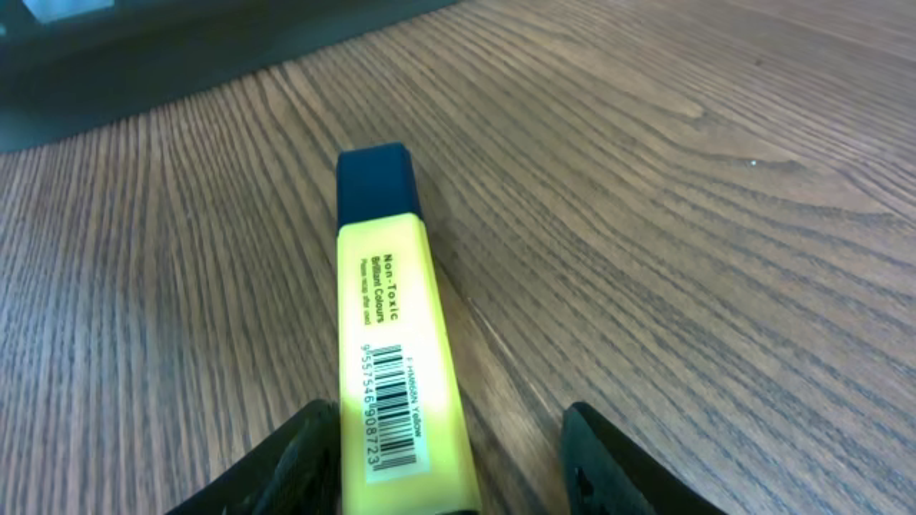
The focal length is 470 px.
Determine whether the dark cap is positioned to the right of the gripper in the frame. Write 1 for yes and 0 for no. 0
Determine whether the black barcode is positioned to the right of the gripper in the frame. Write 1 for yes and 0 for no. 0
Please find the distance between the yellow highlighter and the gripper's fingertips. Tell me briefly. Something like 1.4 centimetres.
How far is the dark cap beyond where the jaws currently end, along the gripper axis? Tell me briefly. It's 6.0 centimetres.
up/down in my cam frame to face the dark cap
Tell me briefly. Nudge it up.
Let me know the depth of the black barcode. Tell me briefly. I'd estimate 9.3 centimetres.
